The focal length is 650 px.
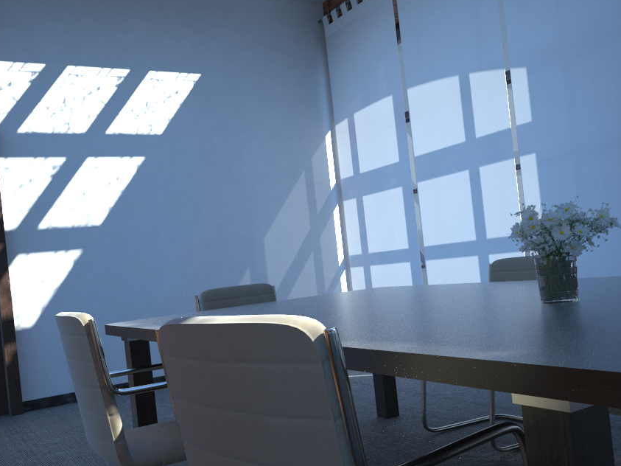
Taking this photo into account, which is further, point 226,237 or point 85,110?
point 226,237

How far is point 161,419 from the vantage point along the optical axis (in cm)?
472

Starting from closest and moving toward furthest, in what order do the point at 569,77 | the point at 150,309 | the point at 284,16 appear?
the point at 569,77
the point at 150,309
the point at 284,16

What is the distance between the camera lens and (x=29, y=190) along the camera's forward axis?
583 centimetres

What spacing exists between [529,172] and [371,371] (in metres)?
4.22

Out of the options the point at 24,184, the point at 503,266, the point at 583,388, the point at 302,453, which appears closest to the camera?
the point at 583,388

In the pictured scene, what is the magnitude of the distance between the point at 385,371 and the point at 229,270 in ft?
18.1

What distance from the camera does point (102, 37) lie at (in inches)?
248

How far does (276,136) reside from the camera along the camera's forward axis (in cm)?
718

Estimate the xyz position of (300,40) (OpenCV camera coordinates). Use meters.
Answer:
(-0.12, -2.16, 7.47)

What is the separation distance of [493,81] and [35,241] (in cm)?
419

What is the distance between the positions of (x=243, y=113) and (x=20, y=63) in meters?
2.18

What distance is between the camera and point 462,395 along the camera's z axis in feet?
14.6

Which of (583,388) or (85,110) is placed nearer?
(583,388)

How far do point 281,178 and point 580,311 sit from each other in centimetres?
566

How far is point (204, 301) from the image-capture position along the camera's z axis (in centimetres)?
394

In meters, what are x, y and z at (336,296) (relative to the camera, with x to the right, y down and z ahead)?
(0.14, 0.36, 3.66)

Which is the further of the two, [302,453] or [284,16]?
[284,16]

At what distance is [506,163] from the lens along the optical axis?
538cm

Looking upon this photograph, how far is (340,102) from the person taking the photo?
735cm

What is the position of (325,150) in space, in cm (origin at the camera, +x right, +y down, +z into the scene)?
(17, -93, 750)

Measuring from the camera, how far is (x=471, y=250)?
5.77 meters

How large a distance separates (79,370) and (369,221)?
4961 millimetres
